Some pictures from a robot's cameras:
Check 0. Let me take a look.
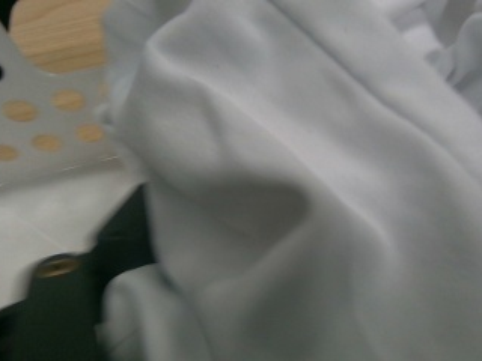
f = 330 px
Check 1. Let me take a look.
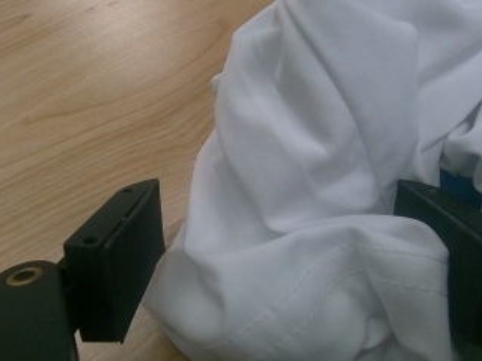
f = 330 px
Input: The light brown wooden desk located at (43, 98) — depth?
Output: 0.139 meters
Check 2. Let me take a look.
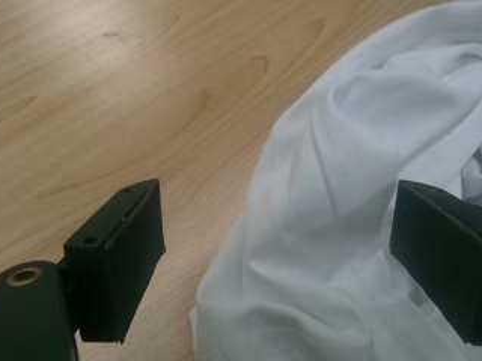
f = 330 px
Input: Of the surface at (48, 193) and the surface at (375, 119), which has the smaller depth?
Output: the surface at (375, 119)
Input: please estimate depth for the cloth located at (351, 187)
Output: 0.086 meters
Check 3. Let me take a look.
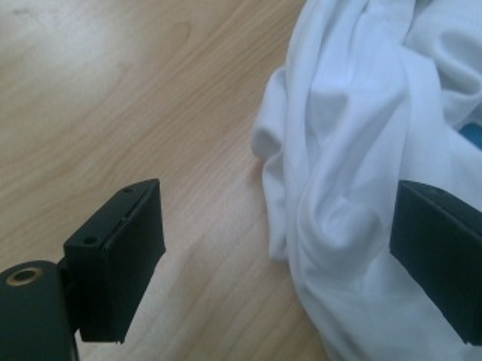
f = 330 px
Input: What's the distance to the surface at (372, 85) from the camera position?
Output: 0.098 meters
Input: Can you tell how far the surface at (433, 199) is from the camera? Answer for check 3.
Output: 0.076 meters
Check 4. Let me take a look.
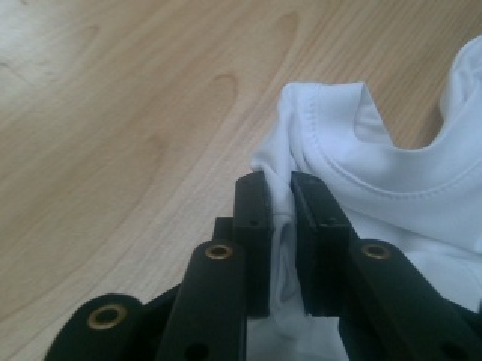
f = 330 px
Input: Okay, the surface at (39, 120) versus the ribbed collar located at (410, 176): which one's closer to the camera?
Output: the ribbed collar located at (410, 176)
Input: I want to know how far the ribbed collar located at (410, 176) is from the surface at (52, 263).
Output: 0.114 meters
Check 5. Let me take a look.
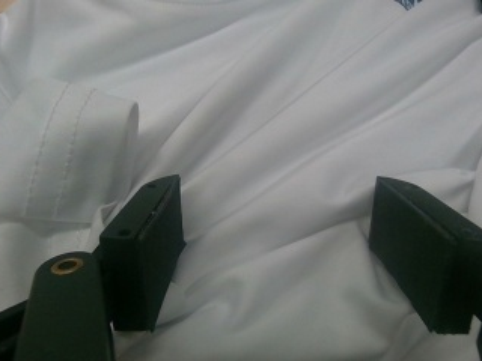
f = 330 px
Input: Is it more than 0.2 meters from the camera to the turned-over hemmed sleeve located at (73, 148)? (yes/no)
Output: no
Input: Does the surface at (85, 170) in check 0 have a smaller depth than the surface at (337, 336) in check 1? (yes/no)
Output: no
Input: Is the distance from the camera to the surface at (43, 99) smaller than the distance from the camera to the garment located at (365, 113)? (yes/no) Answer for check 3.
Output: no
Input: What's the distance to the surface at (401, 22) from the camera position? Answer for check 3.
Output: 0.112 meters
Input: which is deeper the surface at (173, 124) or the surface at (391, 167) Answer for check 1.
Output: the surface at (173, 124)
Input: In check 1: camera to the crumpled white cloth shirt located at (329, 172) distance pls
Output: 0.085 meters
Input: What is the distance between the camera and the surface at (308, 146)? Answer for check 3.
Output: 0.097 meters
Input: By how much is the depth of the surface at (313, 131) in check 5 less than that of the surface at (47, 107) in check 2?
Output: 0.064 meters
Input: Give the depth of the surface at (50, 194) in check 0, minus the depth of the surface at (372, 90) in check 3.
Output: 0.021 meters
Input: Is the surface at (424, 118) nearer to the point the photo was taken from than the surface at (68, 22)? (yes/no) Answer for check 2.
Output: yes
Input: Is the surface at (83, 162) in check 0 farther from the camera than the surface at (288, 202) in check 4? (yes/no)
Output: yes
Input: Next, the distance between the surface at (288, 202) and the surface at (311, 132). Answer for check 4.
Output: 0.027 meters
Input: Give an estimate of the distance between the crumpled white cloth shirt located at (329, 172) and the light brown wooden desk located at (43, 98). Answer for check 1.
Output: 0.124 meters
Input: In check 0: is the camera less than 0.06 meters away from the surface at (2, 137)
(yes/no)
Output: no
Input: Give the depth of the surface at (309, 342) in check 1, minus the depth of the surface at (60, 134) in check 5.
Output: -0.020 meters
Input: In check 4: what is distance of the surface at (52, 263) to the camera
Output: 0.105 meters
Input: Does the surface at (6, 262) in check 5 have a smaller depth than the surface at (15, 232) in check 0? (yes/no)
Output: yes
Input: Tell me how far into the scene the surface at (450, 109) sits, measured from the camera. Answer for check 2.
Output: 0.103 meters
